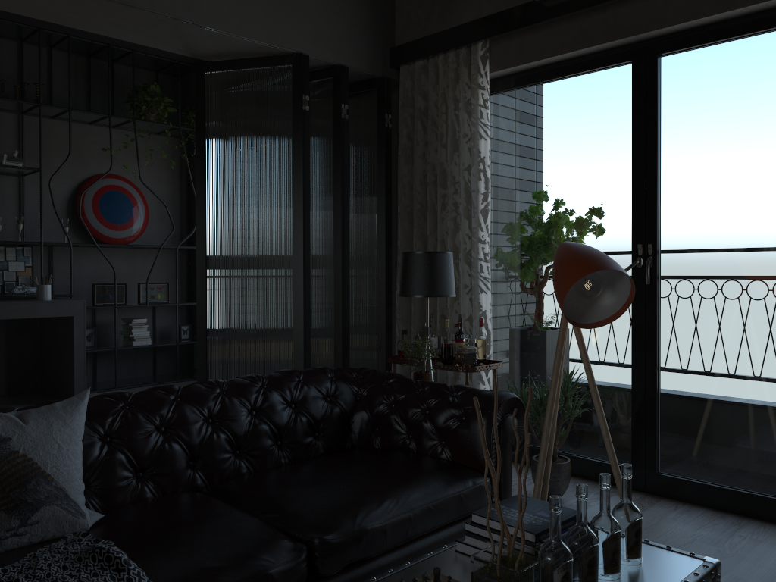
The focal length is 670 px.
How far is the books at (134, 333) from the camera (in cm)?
671.2
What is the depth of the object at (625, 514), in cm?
199.2
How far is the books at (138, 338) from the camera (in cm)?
671.8
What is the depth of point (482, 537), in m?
2.05
